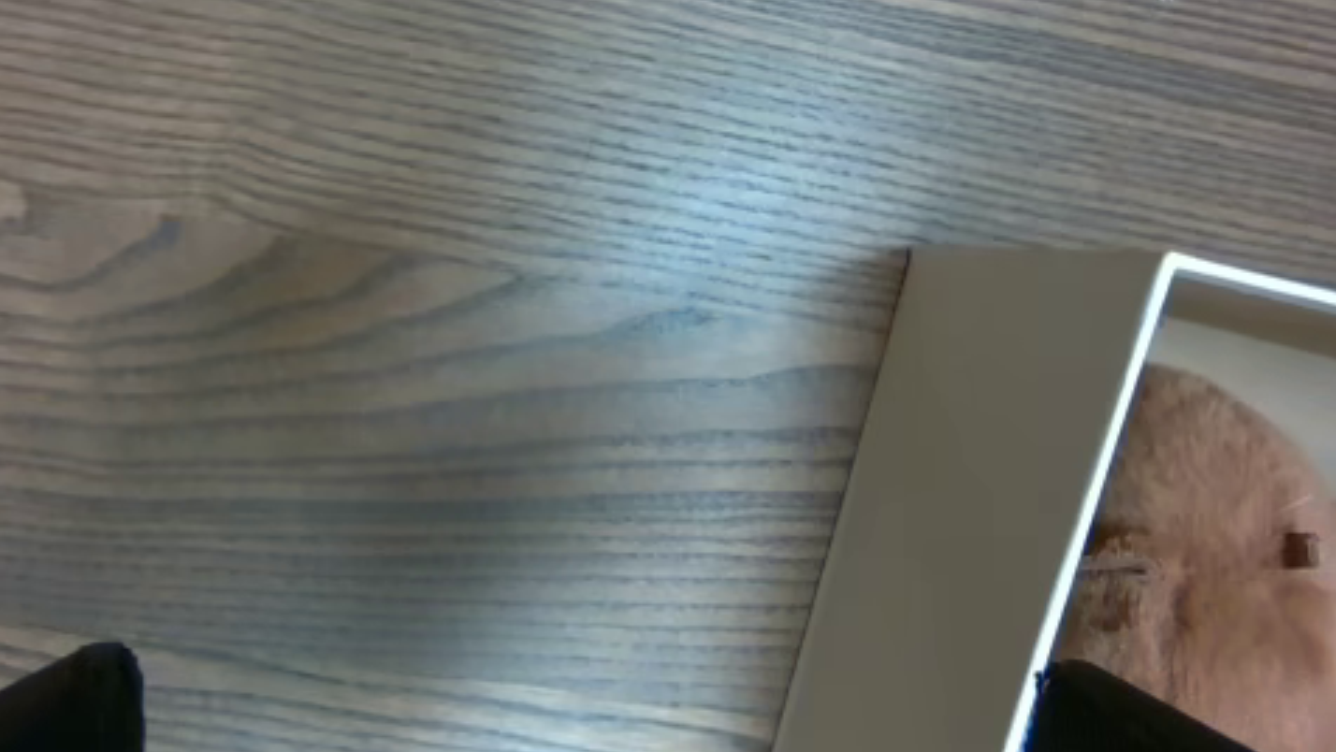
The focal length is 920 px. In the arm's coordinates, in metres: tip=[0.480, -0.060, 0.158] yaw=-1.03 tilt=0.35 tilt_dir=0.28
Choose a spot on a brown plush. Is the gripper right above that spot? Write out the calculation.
Brown plush: pixel (1222, 607)
Going straight down, the gripper lands at: (534, 418)
Gap right in the image ≈ 0.125 m
Gap up in the image ≈ -0.018 m
Image right, in the arm's axes = (cos(yaw), sin(yaw)) = (cos(-1.03), sin(-1.03)) = (0.515, -0.857)
Image up, in the arm's axes = (-sin(yaw), cos(yaw)) = (0.857, 0.515)
Move = gap right × image right + gap up × image up = 0.125 × (0.515, -0.857) + (-0.018) × (0.857, 0.515) = (0.049, -0.116) m
Goal = tip + move = (0.480, -0.060) + (0.049, -0.116) = (0.529, -0.176) m
Distance to move = √(0.049² + (-0.116)²) = 0.126 m
Lined up (within 0.02 m)? 0.126 ≥ 0.02, so no
